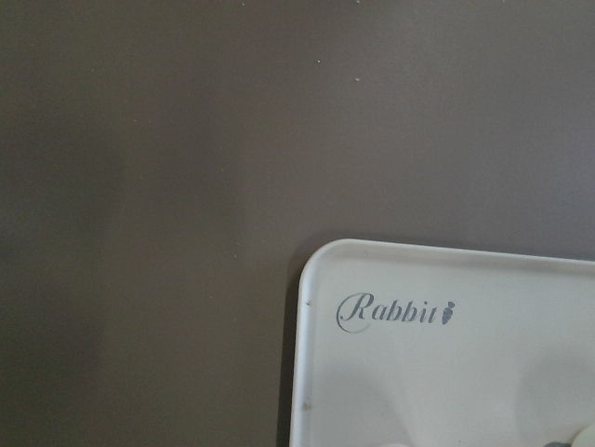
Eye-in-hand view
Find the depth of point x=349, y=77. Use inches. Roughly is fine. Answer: 13
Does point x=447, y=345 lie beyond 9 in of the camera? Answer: yes
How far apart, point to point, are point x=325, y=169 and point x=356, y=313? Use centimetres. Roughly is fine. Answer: 10
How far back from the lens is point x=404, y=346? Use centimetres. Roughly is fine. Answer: 31
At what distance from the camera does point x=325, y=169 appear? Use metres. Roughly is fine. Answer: 0.31
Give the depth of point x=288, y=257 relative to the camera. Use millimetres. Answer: 300
